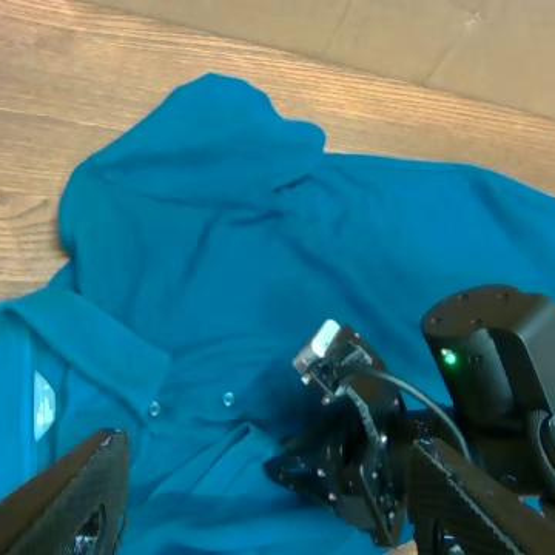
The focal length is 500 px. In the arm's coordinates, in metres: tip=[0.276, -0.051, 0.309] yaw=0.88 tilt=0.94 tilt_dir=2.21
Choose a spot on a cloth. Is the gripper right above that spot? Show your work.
Cloth: pixel (242, 236)
Where the gripper would land: (134, 497)
Offset right in the picture ≈ 0.073 m
Offset up in the picture ≈ 0.233 m
Picture right, in the arm's axes = (cos(yaw), sin(yaw)) = (cos(0.88), sin(0.88)) = (0.637, 0.771)
Picture up, in the arm's axes = (-sin(yaw), cos(yaw)) = (-0.771, 0.637)
Move = offset right · picture right + offset up · picture up = 0.073 · (0.637, 0.771) + 0.233 · (-0.771, 0.637) = (-0.133, 0.205) m
New position = tip + move = (0.276, -0.051) + (-0.133, 0.205) = (0.143, 0.154) m
Distance to move = √((-0.133)² + 0.205²) = 0.244 m
Lined up (within 0.02 m)? 0.244 ≥ 0.02, so no
